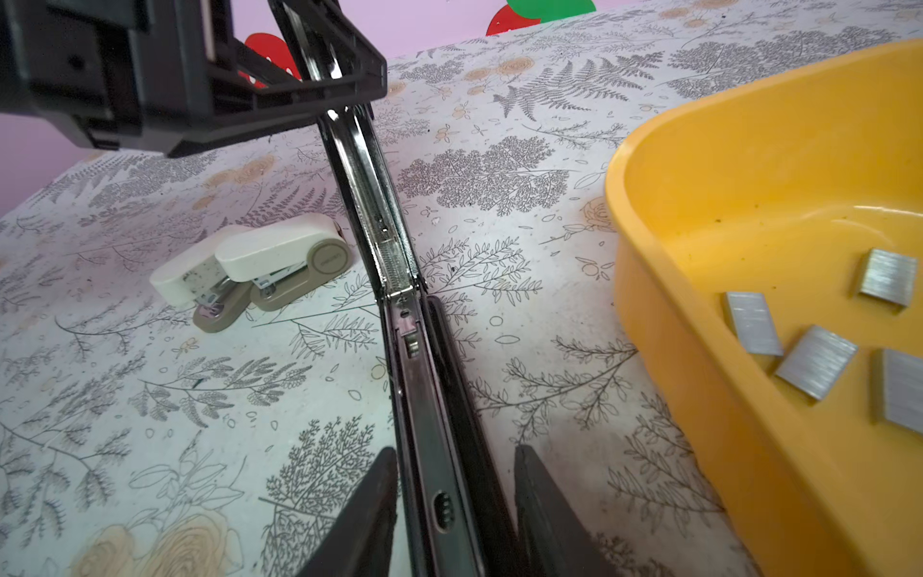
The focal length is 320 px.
Of the staples and the long black stapler, which would the gripper's fingertips have to travel a shorter distance to reach?
=> The long black stapler
In the image, should the yellow tray at (649,125) move up or down to reach the staples?
=> Down
Which side of the image should the yellow tray at (649,125) move toward to become horizontally centred?
=> Left
